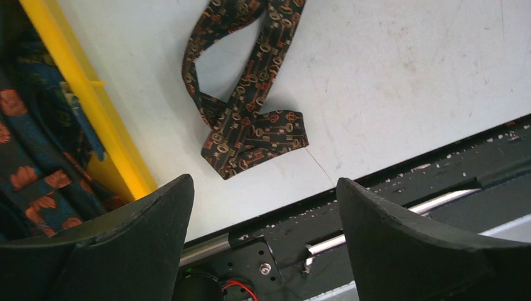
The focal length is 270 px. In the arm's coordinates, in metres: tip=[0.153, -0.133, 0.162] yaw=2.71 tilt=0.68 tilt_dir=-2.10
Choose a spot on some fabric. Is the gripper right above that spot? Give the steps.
Fabric: pixel (251, 137)
Going straight down, the gripper lands at: (254, 143)
Gap right in the picture ~ -0.003 m
Gap up in the picture ~ 0.005 m
Picture right, in the arm's axes = (cos(yaw), sin(yaw)) = (cos(2.71), sin(2.71)) = (-0.908, 0.418)
Picture up, in the arm's axes = (-sin(yaw), cos(yaw)) = (-0.418, -0.908)
Move = gap right * picture right + gap up * picture up = -0.003 * (-0.908, 0.418) + 0.005 * (-0.418, -0.908) = (0.001, -0.006) m
Goal = tip + move = (0.153, -0.133) + (0.001, -0.006) = (0.154, -0.139) m
Distance to move = sqrt(0.001**2 + (-0.006)**2) = 0.006 m
Lined up (within 0.02 m)? 0.006 < 0.02, so yes
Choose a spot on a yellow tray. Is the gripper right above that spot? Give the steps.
Yellow tray: pixel (128, 180)
Going straight down, the gripper lands at: (254, 143)
Gap right in the picture ~ -0.114 m
Gap up in the picture ~ -0.026 m
Picture right, in the arm's axes = (cos(yaw), sin(yaw)) = (cos(2.71), sin(2.71)) = (-0.908, 0.418)
Picture up, in the arm's axes = (-sin(yaw), cos(yaw)) = (-0.418, -0.908)
Move = gap right * picture right + gap up * picture up = -0.114 * (-0.908, 0.418) + (-0.026) * (-0.418, -0.908) = (0.114, -0.024) m
Goal = tip + move = (0.153, -0.133) + (0.114, -0.024) = (0.267, -0.157) m
Distance to move = sqrt(0.114**2 + (-0.024)**2) = 0.116 m
Lined up (within 0.02 m)? 0.116 >= 0.02, so no
